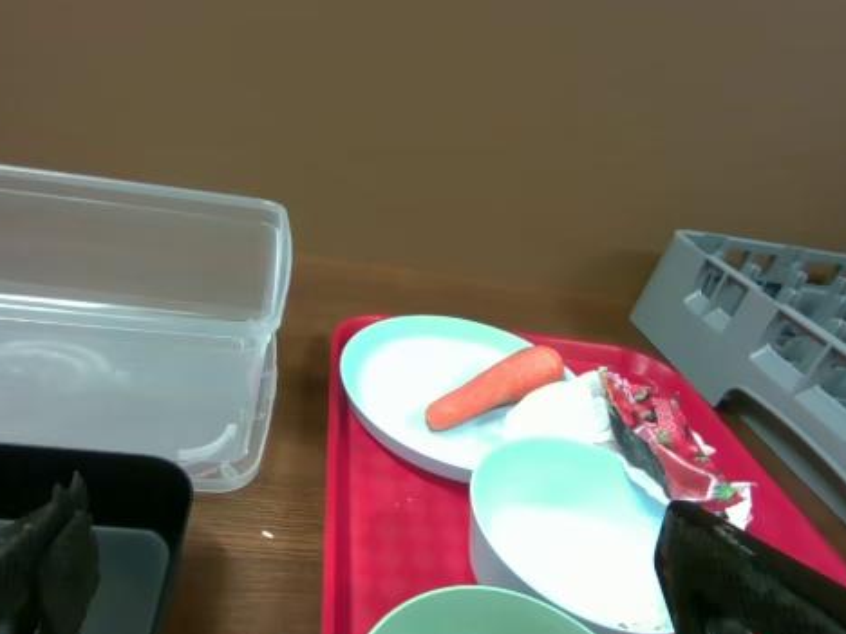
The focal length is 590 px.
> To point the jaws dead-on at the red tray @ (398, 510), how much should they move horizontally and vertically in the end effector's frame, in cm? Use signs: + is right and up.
(+1.3, -16.7)
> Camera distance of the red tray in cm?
32.9
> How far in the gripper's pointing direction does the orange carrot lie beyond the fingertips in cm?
29.6
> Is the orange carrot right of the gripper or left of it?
right
